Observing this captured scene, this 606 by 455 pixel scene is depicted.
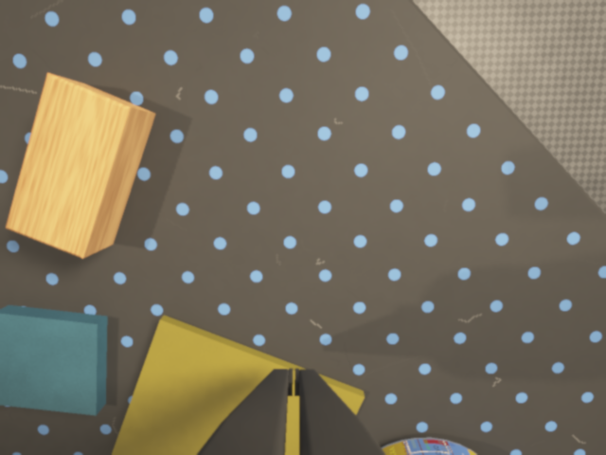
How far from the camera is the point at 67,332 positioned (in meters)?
0.18

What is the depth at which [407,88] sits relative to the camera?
0.17 meters

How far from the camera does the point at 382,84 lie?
6.50 inches

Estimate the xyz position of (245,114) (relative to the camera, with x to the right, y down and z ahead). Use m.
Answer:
(-0.025, -0.049, 0.168)

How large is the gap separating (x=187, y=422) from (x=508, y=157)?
19.6cm

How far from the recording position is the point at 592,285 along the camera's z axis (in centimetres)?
18.1

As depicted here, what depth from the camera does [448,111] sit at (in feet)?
0.55

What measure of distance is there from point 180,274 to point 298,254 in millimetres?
57

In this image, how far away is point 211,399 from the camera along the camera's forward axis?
18.9 cm

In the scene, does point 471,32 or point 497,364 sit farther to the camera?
point 471,32

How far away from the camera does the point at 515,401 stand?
0.634 ft

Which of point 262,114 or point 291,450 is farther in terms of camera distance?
point 291,450

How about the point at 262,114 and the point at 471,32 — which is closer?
the point at 262,114

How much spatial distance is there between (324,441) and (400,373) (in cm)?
11.4

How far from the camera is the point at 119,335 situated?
189 mm

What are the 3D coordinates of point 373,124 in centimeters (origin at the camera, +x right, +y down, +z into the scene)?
(3.1, -4.5, 16.8)

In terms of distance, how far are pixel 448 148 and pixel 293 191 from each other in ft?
0.23
